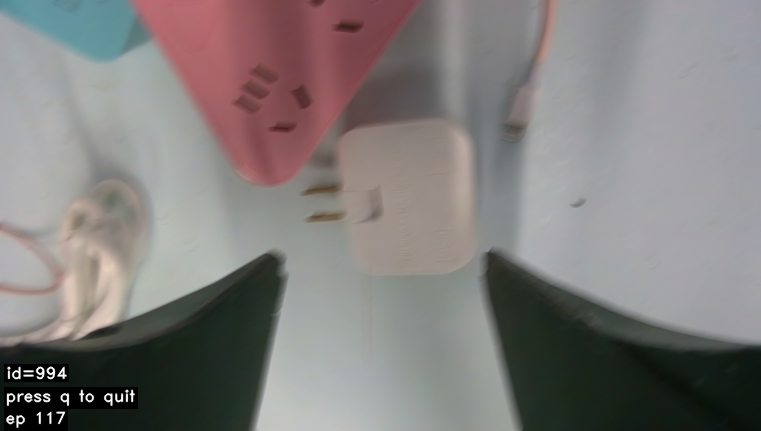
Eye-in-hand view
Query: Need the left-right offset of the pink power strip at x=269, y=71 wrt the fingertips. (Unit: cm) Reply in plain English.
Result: The TCP must translate sideways to align with the pink power strip at x=269, y=71, by 3.7 centimeters left.
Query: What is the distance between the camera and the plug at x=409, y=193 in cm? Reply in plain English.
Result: The distance between the lens and the plug at x=409, y=193 is 15.6 centimeters.
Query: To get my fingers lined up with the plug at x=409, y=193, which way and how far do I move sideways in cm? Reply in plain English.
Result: The left/right gap between the gripper fingers and the plug at x=409, y=193 measures 1.1 centimeters right.
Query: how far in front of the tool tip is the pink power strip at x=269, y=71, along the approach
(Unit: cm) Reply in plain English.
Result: The fingertips would come level with the pink power strip at x=269, y=71 after a forward move of 3.5 centimeters.
